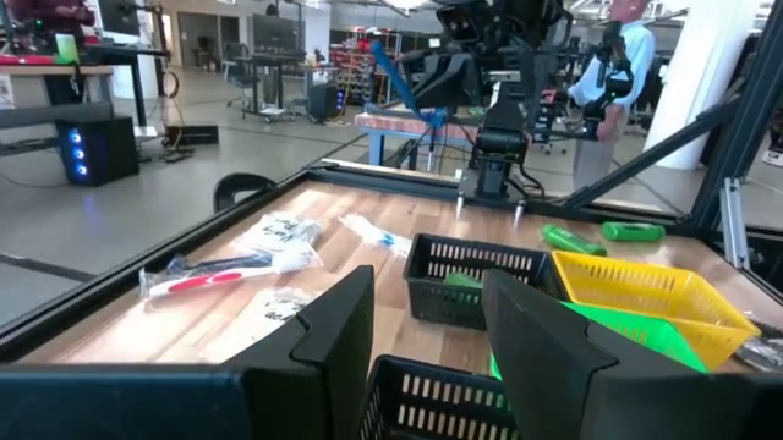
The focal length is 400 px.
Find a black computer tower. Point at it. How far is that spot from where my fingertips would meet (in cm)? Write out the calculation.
Where the fingertips would meet: at (430, 294), depth ≈ 11.0 cm
Black computer tower: at (96, 141), depth ≈ 273.7 cm
Forward = object depth - fingertip depth = 273.7 - 11.0 = 262.7 cm
Right of the fingertips ≈ -208.4 cm
Down from the fingertips ≈ -60.5 cm
Total distance = √(forward² + right² + down²) = √(262.7² + (-208.4)² + (-60.5)²) = 340.7 cm
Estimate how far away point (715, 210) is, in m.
0.646
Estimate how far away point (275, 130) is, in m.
4.523
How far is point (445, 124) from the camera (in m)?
1.616
